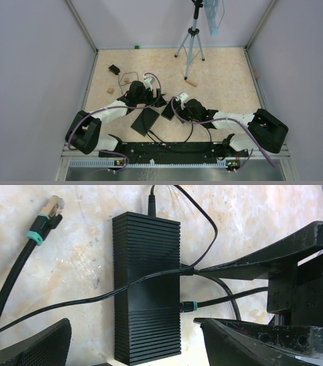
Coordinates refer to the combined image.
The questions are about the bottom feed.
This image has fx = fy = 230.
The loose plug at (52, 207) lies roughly twelve centimetres from the fingertips.
